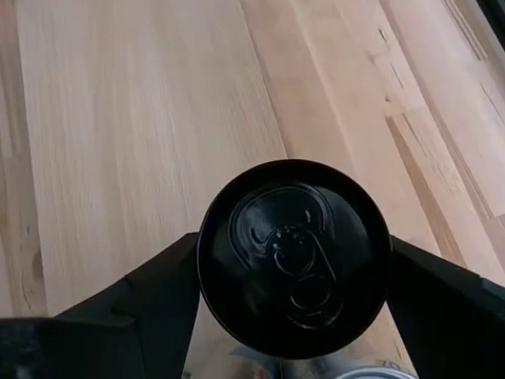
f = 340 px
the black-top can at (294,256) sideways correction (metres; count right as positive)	-0.003
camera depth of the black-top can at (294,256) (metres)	0.095
